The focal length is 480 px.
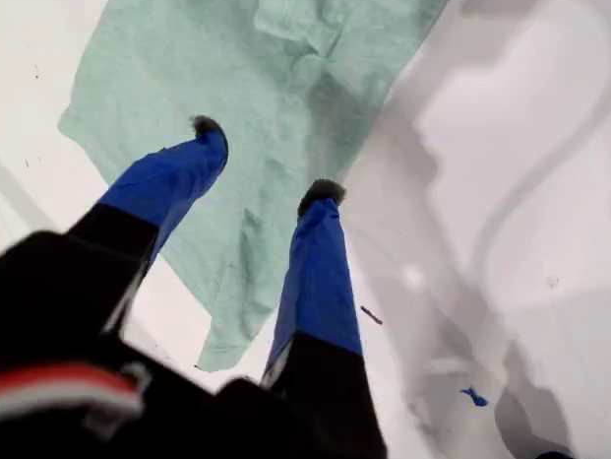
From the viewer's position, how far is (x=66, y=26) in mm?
347

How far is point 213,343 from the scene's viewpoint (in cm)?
34.1

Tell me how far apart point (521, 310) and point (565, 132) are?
0.296 feet

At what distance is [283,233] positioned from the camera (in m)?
0.29

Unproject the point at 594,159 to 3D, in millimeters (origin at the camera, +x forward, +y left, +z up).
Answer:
(218, -129, 31)

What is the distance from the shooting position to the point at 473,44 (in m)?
0.23

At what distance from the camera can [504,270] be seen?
0.810 feet

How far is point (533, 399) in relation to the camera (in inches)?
10.18

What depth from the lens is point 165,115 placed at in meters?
0.31

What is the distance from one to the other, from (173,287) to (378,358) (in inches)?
5.98

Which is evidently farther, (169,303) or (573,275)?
(169,303)

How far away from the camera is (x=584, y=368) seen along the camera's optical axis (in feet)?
0.80

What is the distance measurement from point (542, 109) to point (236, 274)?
7.80 inches

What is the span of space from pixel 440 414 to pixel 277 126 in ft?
0.63

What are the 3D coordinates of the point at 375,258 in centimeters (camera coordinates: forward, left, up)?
(27.4, -4.0, -1.7)

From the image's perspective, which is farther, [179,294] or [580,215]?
[179,294]

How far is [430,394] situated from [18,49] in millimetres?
395

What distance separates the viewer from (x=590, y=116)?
8.44 inches

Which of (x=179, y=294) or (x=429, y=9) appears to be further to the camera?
(x=179, y=294)

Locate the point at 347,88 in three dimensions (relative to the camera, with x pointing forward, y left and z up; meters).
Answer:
(0.253, -0.022, 0.074)

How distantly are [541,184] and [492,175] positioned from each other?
22 millimetres
